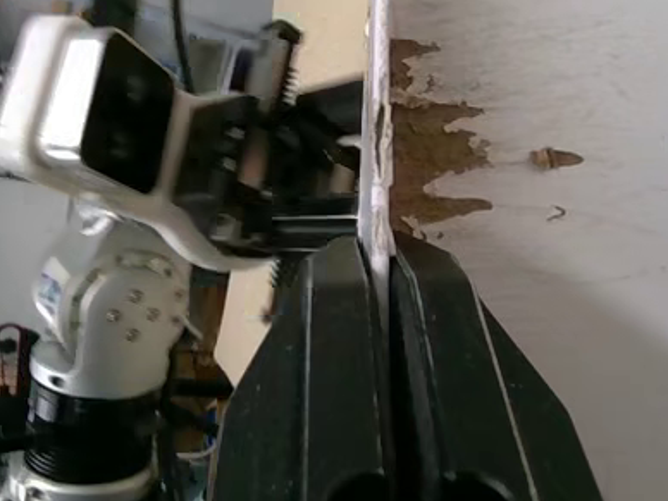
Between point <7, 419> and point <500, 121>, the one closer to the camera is point <500, 121>.
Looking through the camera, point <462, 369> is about 6.7 cm away.
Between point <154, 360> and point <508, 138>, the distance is 20.8 cm.
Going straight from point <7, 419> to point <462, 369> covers 27.4 cm.
